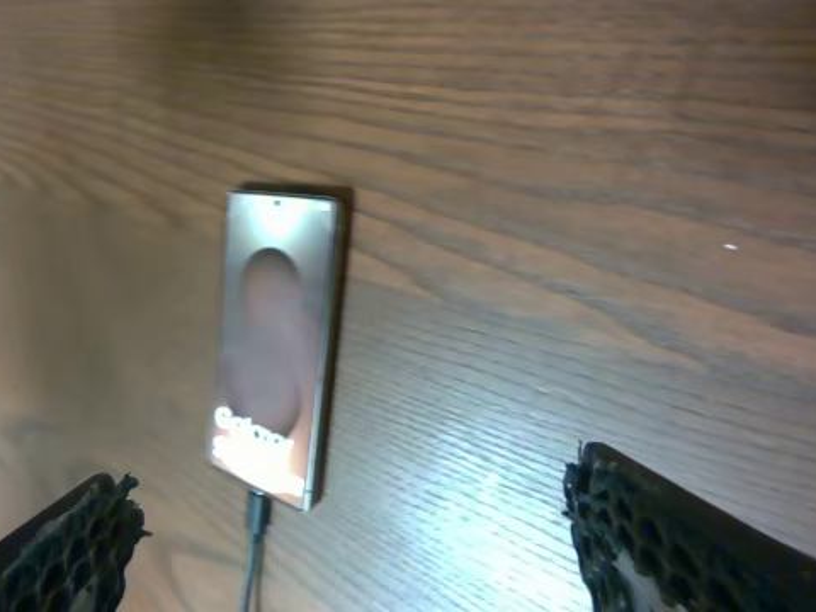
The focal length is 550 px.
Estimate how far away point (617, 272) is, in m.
0.204
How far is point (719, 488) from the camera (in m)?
0.190
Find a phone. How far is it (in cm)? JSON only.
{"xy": [284, 228], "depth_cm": 27.8}
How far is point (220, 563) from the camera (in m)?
0.339
